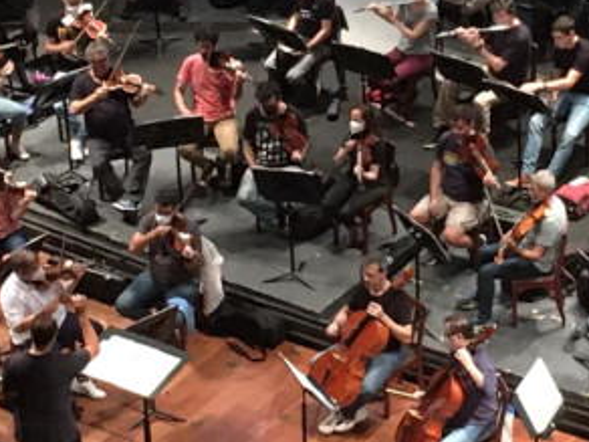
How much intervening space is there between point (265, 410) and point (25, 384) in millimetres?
2052

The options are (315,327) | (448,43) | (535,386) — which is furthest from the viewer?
(448,43)

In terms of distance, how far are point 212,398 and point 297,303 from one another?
0.83m

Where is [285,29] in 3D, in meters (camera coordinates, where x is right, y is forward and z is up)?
(-0.06, 13.88, 1.28)

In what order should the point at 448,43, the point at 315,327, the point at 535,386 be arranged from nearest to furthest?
the point at 535,386 → the point at 315,327 → the point at 448,43

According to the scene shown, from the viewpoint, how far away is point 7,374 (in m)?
10.3

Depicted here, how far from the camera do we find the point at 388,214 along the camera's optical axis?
13381 millimetres

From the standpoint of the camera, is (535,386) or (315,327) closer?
(535,386)

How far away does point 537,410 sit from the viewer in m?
10.3

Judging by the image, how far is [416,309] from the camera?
1136cm

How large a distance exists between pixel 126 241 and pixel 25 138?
5.33 ft

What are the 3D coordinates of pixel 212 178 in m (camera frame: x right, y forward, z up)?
(-0.53, 13.63, 0.28)

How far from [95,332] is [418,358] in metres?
2.08

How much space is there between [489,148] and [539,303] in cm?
101

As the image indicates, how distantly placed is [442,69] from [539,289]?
171 centimetres

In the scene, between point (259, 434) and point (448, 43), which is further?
point (448, 43)

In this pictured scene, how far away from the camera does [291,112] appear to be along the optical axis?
12903 mm

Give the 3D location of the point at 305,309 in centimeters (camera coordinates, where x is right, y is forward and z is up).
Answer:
(7, 1247, -53)

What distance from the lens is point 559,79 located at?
13555 millimetres

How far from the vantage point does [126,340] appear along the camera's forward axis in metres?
10.5

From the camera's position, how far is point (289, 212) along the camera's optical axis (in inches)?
510

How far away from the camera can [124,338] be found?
10.6m
